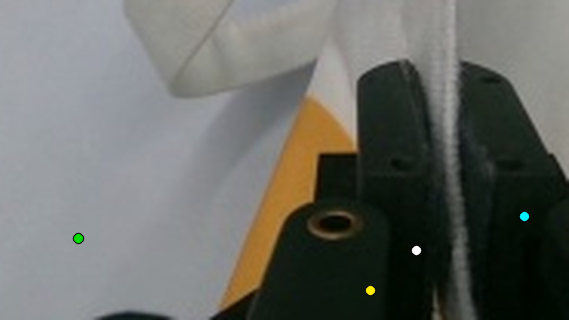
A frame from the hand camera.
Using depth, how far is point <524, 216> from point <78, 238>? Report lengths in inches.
My estimate is 7.6in.
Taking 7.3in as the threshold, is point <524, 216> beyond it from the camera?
No
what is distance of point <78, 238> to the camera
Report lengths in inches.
9.6in or so.
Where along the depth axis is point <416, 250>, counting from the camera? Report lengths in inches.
Point <416, 250> sits about 3.2in away.
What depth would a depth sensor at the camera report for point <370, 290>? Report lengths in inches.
Its depth is about 2.5in.
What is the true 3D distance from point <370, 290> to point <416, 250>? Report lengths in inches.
Around 0.7in.
